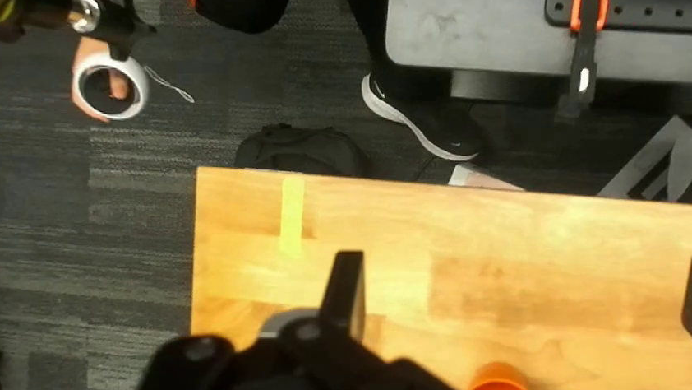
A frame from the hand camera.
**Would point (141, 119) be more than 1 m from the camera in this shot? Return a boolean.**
true

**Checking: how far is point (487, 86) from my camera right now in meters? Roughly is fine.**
1.3

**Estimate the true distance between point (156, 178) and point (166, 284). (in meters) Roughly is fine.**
0.3

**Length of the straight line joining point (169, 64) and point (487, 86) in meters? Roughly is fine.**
0.8

